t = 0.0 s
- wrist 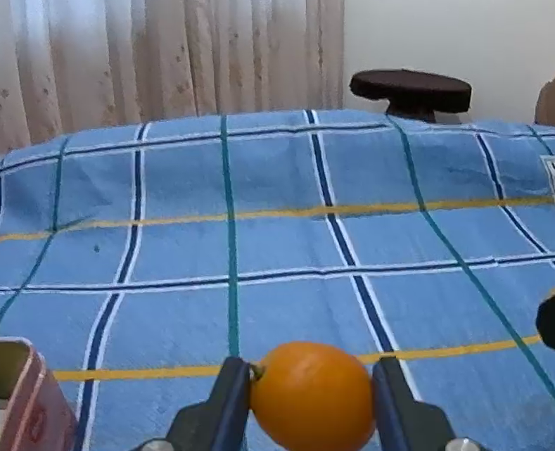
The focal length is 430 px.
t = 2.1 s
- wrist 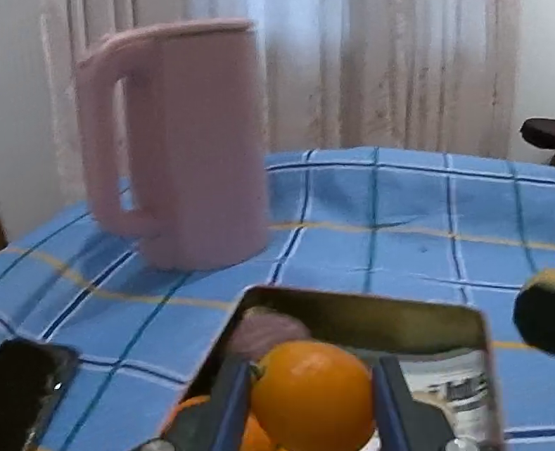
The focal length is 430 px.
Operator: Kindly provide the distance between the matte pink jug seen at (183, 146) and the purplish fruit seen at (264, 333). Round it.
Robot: 18 cm.
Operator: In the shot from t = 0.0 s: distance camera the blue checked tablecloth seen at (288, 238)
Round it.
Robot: 31 cm.
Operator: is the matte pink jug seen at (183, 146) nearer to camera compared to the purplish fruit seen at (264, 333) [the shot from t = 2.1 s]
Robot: No.
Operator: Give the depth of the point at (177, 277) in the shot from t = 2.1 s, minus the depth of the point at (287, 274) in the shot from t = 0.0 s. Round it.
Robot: 9 cm.
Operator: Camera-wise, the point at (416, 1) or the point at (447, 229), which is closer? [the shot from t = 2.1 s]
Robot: The point at (447, 229).
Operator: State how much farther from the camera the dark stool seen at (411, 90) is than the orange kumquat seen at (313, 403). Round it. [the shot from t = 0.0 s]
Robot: 173 cm.
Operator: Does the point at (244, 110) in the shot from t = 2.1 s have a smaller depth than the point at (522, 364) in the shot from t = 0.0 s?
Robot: No.
